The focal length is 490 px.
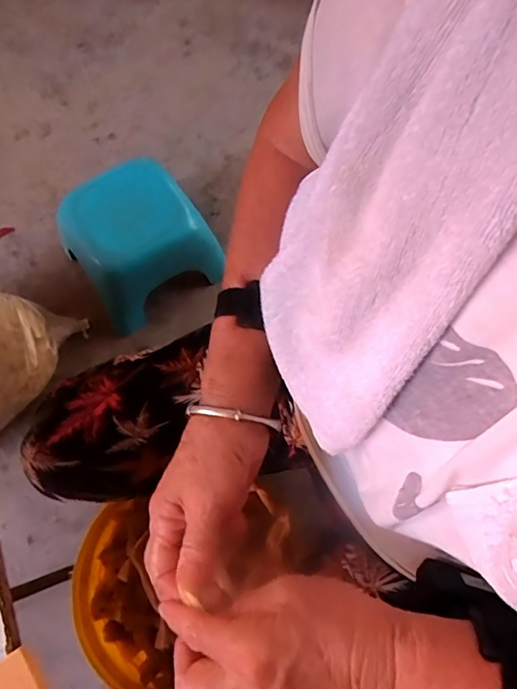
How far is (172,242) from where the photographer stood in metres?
0.799

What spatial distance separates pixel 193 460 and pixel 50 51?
1.141m

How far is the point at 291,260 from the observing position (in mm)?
289

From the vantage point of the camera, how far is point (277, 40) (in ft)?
3.594

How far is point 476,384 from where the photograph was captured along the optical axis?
23.1 cm

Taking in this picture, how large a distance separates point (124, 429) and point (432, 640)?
1.056 ft

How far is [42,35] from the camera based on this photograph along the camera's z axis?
3.565 ft

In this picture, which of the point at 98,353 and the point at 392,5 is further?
the point at 98,353

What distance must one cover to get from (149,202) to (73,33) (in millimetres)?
590

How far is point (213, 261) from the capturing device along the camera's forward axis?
0.855 metres

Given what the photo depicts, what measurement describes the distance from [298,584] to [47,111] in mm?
1072

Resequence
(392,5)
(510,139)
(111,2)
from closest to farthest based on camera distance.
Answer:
(510,139)
(392,5)
(111,2)

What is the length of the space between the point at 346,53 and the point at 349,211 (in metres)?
0.093

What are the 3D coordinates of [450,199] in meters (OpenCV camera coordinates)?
(0.074, -0.056, 0.190)

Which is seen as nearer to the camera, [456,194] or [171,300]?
[456,194]

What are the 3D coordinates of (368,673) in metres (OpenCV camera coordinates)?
(0.058, 0.173, 0.258)

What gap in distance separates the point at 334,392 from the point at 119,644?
0.478 m

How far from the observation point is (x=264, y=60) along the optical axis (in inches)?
42.96

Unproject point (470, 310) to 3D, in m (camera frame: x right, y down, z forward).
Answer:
(0.093, -0.015, 0.214)

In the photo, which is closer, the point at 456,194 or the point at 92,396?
the point at 456,194

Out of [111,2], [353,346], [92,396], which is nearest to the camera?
[353,346]

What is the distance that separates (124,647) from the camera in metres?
0.576

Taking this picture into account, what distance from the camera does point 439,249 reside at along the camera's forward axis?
0.204m
